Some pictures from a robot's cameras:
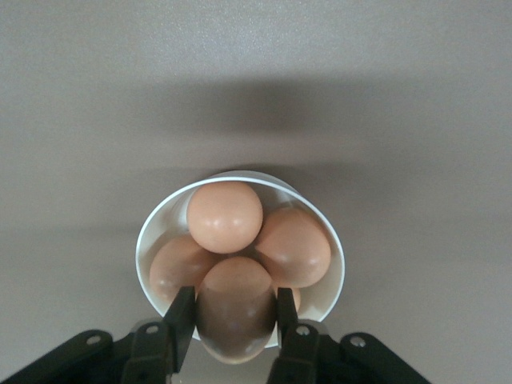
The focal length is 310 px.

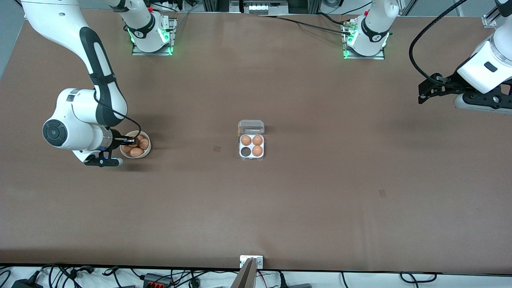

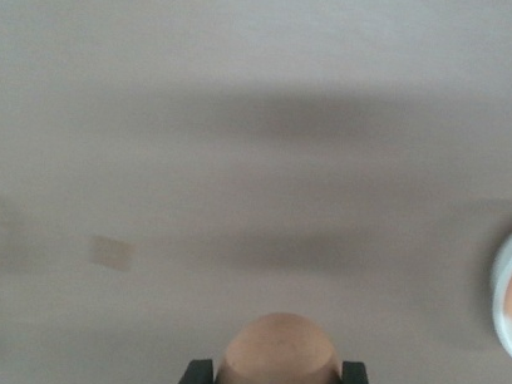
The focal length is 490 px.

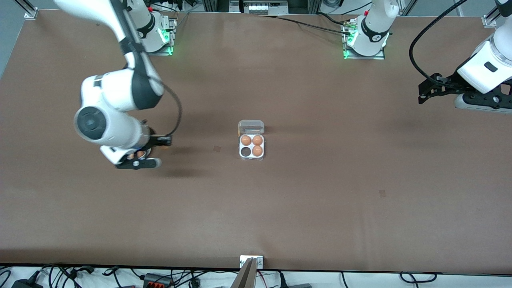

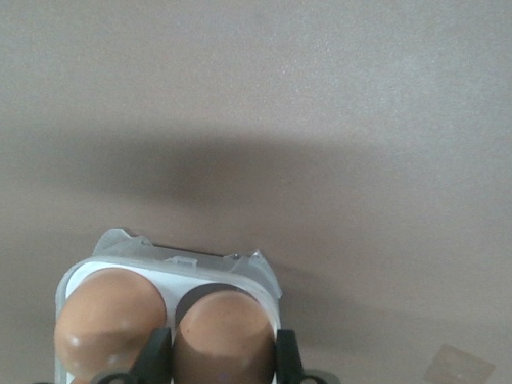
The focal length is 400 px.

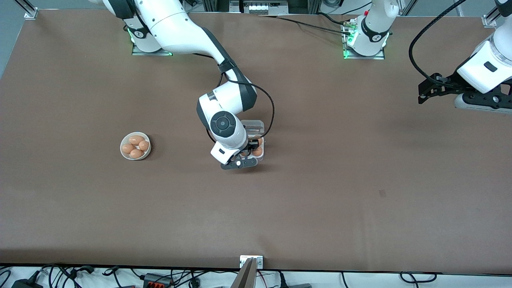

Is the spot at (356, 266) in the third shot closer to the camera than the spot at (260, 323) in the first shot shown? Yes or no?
No
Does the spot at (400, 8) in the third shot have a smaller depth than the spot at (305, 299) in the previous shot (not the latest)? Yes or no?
No
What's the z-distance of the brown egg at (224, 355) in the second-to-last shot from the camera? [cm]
Roughly 13.4 cm
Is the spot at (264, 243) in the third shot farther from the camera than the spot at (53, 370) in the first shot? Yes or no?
Yes
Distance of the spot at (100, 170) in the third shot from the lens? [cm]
Roughly 35.0 cm
